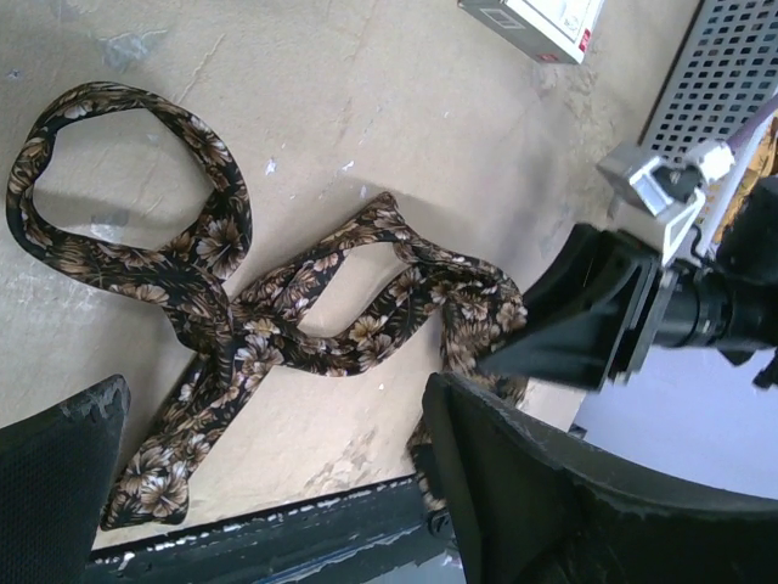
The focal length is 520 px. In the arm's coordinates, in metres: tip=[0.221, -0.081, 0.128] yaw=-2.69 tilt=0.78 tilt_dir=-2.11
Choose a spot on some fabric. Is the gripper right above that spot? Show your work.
Fabric: at (240, 331)
Spot straight below the gripper: (161, 292)
Error right in the picture ≈ 0.042 m
Error up in the picture ≈ -0.037 m
Picture right, in the arm's axes = (cos(yaw), sin(yaw)) = (cos(-2.69), sin(-2.69)) = (-0.900, -0.436)
Picture up, in the arm's axes = (-sin(yaw), cos(yaw)) = (0.436, -0.900)
Move = error right × picture right + error up × picture up = 0.042 × (-0.900, -0.436) + (-0.037) × (0.436, -0.900) = (-0.054, 0.015) m
New position = tip + move = (0.221, -0.081) + (-0.054, 0.015) = (0.167, -0.066) m
Length of the move = √((-0.054)² + 0.015²) = 0.056 m
Lined up (within 0.02 m)? 0.056 ≥ 0.02, so no
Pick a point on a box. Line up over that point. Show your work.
Box: at (543, 24)
Spot straight below the gripper: (161, 292)
Error right in the picture ≈ 0.255 m
Error up in the picture ≈ 0.103 m
Picture right, in the arm's axes = (cos(yaw), sin(yaw)) = (cos(-2.69), sin(-2.69)) = (-0.900, -0.436)
Picture up, in the arm's axes = (-sin(yaw), cos(yaw)) = (0.436, -0.900)
Move = error right × picture right + error up × picture up = 0.255 × (-0.900, -0.436) + 0.103 × (0.436, -0.900) = (-0.185, -0.204) m
New position = tip + move = (0.221, -0.081) + (-0.185, -0.204) = (0.036, -0.285) m
Length of the move = √((-0.185)² + (-0.204)²) = 0.275 m
Lined up before the move (within 0.02 m)? 0.275 ≥ 0.02, so no
